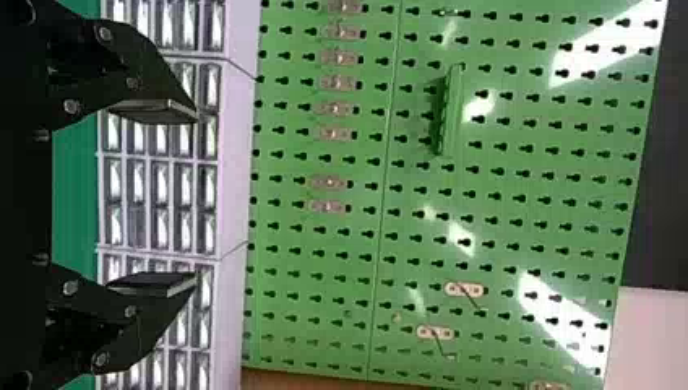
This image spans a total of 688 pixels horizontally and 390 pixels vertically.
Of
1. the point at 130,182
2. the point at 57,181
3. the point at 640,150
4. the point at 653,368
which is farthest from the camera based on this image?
the point at 653,368

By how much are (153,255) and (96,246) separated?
0.353 ft

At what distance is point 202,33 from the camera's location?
22.13 inches

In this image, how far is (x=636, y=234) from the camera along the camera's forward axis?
76.2cm

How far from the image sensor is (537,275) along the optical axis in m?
0.725

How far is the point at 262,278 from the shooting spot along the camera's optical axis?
2.485ft

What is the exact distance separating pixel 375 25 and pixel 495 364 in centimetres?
74.9

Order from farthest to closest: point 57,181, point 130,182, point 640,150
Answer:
point 640,150 → point 130,182 → point 57,181

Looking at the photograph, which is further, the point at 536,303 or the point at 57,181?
the point at 536,303

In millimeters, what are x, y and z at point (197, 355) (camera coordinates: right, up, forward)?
(-259, -274, 608)

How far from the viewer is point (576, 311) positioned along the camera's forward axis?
2.362 feet

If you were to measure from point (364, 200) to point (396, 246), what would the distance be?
11.7 cm

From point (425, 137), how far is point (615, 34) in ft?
1.327

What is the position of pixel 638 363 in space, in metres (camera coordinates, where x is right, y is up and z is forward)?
(0.717, -0.404, 0.848)

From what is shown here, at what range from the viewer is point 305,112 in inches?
28.15

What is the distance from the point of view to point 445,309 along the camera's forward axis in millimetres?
739

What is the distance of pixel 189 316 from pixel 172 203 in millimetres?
195

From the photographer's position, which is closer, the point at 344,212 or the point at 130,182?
the point at 130,182

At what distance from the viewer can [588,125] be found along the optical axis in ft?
2.232

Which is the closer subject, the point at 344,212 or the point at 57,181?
the point at 57,181

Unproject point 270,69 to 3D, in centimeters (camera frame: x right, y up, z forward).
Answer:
(-15.4, 26.3, 71.3)

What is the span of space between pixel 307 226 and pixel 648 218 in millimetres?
744

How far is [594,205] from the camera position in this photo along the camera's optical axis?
70.6 centimetres
